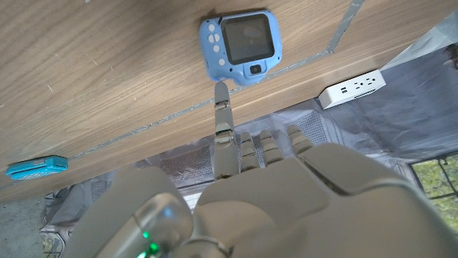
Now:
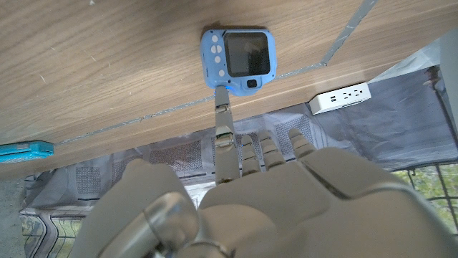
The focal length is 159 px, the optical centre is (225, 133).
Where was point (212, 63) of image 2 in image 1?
[211, 53]
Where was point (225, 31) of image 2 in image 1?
[222, 18]
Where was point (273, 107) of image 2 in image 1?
[280, 105]
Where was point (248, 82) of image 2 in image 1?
[251, 67]
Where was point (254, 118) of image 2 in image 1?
[262, 119]
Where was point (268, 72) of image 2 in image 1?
[272, 54]
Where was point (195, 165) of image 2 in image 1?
[204, 171]
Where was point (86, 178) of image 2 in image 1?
[101, 192]
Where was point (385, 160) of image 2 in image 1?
[410, 151]
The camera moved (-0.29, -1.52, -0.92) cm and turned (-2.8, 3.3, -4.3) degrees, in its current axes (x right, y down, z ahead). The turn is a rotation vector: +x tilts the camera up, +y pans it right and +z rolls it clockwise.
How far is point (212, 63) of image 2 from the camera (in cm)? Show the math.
Same point in image 1: (211, 53)
Lens distortion: small, but non-square pixels can throw off triangulation
Depth by eye ~ 14.8 cm
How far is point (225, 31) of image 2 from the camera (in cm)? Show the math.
Same point in image 1: (222, 18)
Lens distortion: small, but non-square pixels can throw off triangulation
Depth by eye ~ 14.8 cm
